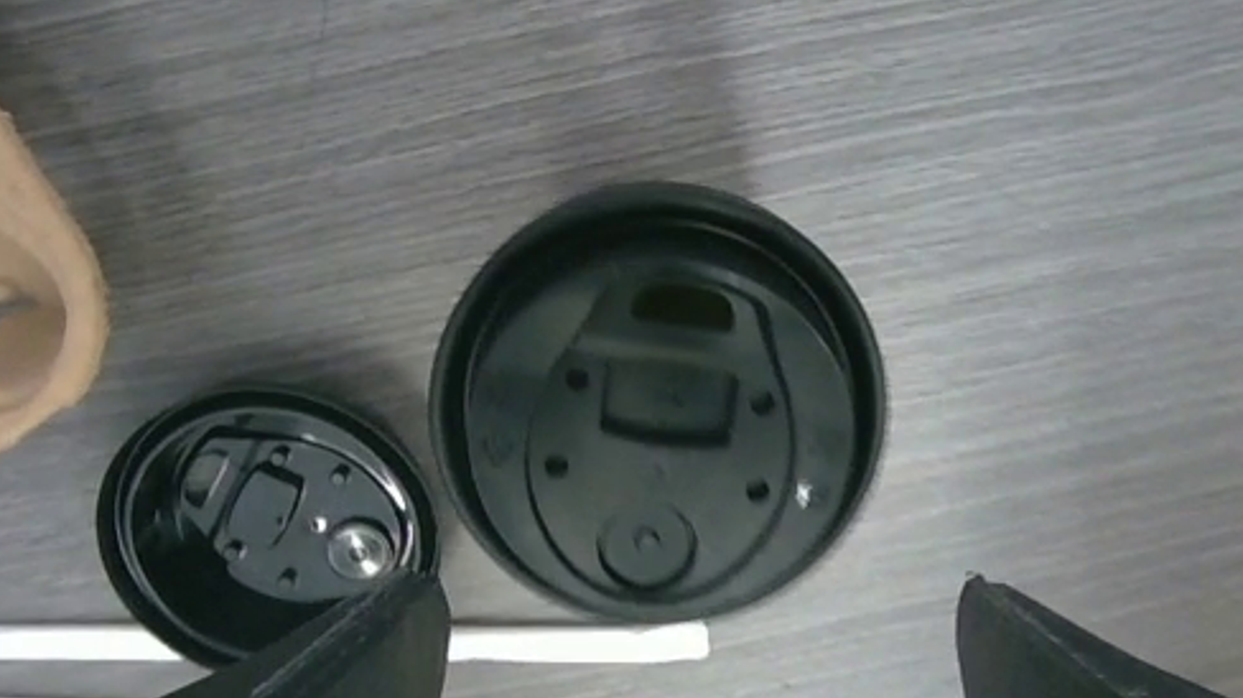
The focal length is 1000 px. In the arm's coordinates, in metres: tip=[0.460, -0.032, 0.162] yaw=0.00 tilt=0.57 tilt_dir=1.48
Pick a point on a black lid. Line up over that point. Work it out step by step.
Black lid: pixel (658, 429)
Going straight down, the gripper lands at: (689, 501)
Error right in the image ≈ -0.006 m
Error up in the image ≈ 0.014 m
Image right, in the arm's axes = (cos(yaw), sin(yaw)) = (cos(0.00), sin(0.00)) = (1.000, 0.000)
Image up, in the arm's axes = (-sin(yaw), cos(yaw)) = (0.000, 1.000)
Move = error right × image right + error up × image up = -0.006 × (1.000, 0.000) + 0.014 × (0.000, 1.000) = (-0.006, 0.014) m
New position = tip + move = (0.460, -0.032) + (-0.006, 0.014) = (0.454, -0.018) m
Length of the move = √((-0.006)² + 0.014²) = 0.015 m
Already lined up (within 0.02 m)? 0.015 < 0.02, so yes
